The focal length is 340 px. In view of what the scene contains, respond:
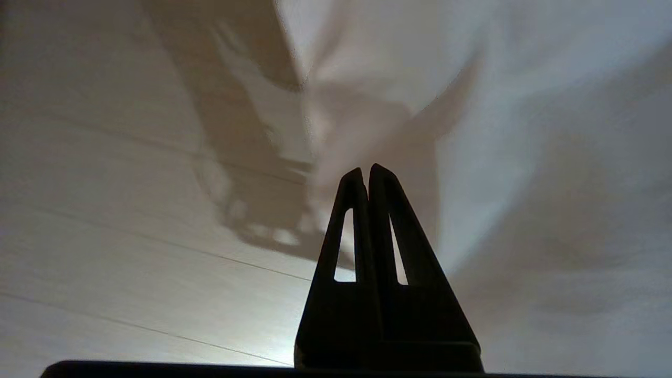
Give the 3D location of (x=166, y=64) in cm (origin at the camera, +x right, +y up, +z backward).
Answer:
(-34.8, 26.4, -69.8)

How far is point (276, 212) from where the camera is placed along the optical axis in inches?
28.76

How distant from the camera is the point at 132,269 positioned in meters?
0.739

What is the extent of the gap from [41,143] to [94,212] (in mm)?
179

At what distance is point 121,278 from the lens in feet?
2.431

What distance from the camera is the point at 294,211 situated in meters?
0.731

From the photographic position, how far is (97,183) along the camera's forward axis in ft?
2.377

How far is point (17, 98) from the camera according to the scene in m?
0.700

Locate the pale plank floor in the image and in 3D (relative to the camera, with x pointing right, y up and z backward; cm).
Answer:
(105, 220), at (-49.5, -6.0, -73.1)

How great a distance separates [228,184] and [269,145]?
122mm

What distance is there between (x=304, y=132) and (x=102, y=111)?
42.5 cm

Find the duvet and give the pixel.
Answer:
(525, 158)

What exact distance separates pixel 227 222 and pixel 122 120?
1.001 feet

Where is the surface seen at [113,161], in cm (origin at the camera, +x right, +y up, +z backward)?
(-47.0, 6.7, -72.0)

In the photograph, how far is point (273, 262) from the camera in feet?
2.424

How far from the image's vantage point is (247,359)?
74.8cm
